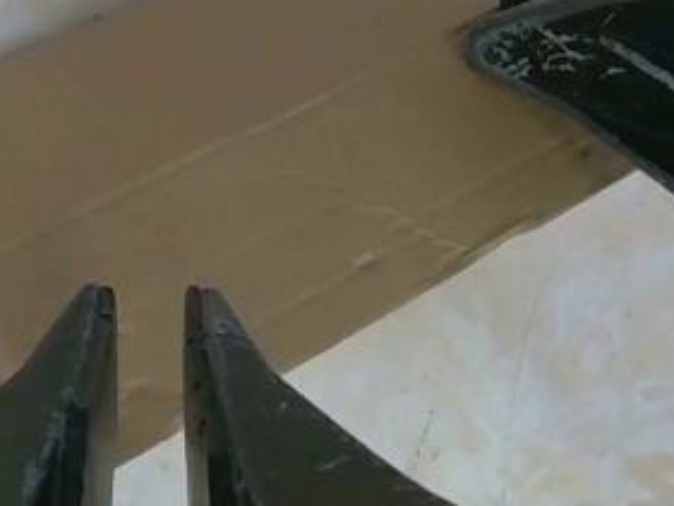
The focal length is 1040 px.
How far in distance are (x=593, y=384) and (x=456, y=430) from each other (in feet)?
0.207

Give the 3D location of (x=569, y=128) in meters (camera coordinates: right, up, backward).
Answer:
(0.053, 0.030, -0.258)

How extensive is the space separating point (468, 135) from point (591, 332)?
191 millimetres

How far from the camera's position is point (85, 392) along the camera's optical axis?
10.1cm

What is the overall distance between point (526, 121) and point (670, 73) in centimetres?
4.0

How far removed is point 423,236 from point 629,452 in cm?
23.3

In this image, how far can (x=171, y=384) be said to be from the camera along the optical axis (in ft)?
0.680

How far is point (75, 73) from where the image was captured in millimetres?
275

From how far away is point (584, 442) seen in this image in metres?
0.423

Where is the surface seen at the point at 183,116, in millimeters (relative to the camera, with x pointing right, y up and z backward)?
(-38, 33, -247)

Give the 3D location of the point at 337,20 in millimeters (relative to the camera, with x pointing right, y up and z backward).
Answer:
(-1, 62, -276)

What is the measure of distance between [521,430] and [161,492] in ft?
0.467

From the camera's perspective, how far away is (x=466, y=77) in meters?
0.257

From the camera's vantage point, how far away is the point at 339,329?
0.729ft

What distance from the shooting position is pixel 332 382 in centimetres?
36.6

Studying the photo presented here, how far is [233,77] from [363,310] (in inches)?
2.86

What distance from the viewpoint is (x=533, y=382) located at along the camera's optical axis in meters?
0.408

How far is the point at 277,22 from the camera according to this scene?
0.282 m
